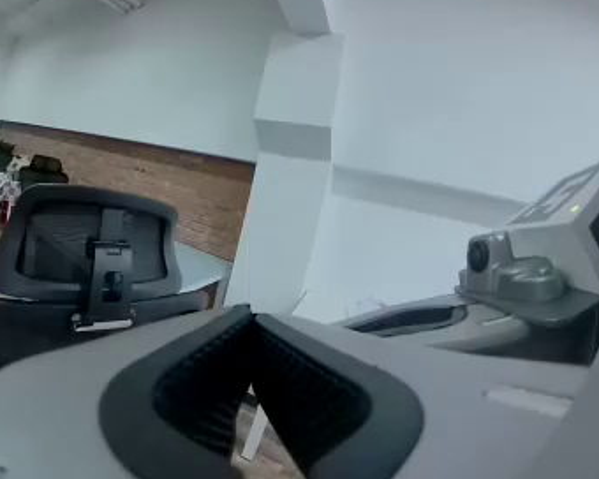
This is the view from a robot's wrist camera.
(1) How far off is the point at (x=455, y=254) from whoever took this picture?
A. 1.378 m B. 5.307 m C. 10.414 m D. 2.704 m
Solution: A
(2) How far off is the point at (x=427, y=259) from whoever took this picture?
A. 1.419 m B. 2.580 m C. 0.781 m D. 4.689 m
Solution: A
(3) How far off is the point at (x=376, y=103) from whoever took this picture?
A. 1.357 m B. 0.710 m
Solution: A
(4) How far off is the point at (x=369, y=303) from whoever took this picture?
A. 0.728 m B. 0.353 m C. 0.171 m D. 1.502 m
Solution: D
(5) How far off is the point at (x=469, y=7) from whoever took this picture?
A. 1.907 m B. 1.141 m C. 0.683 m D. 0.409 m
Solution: B
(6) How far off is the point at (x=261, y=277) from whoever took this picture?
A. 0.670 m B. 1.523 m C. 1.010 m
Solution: B
